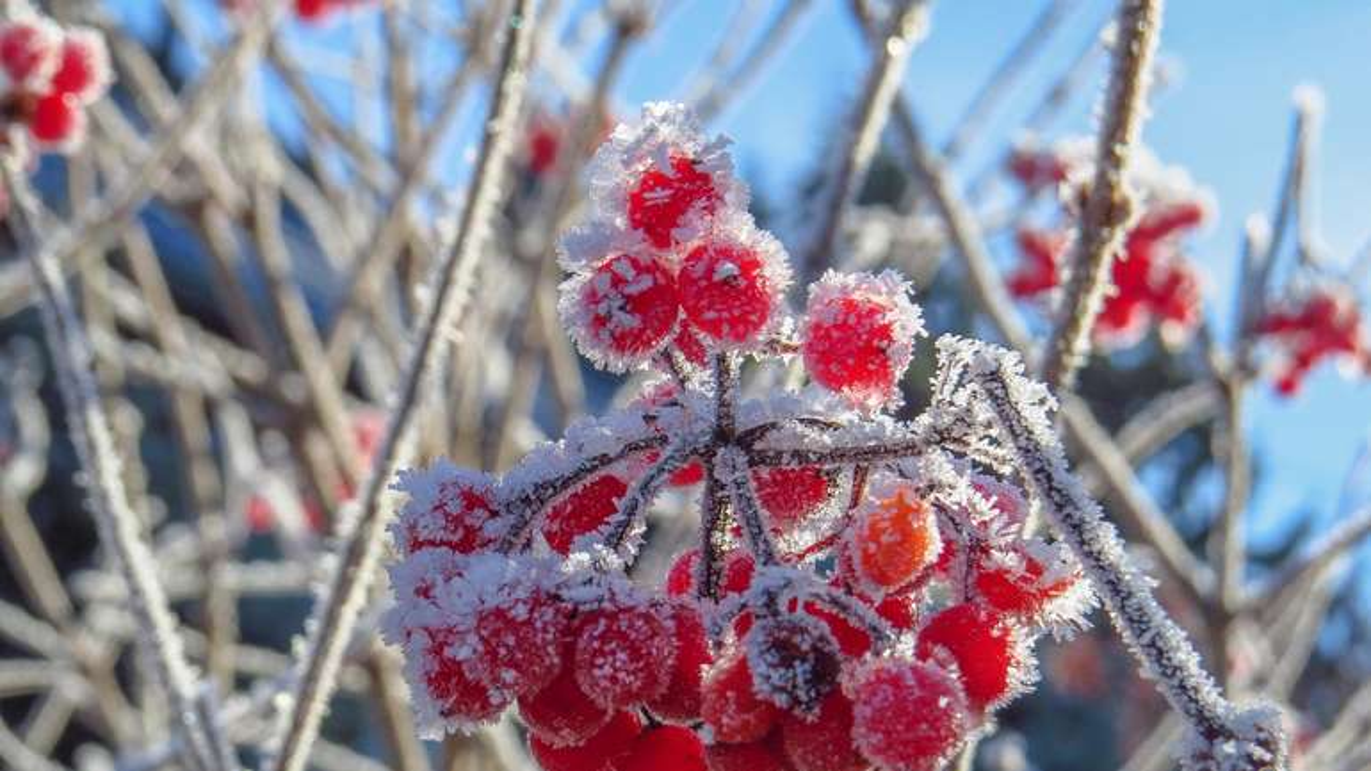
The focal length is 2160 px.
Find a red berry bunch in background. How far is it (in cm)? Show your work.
Position in the image: (1140, 259)
Edges: (1010, 161), (1199, 312)
Span in pixels = √((1199 − 1010)² + (312 − 161)²) = 242 px
True span ≈ 3.8 cm
Distance = focal length × true span ÷ span in pixels = 2160 × 3.8 ÷ 242 = 33.9 cm
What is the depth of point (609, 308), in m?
0.140
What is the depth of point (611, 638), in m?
0.133
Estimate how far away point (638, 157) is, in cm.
14.2
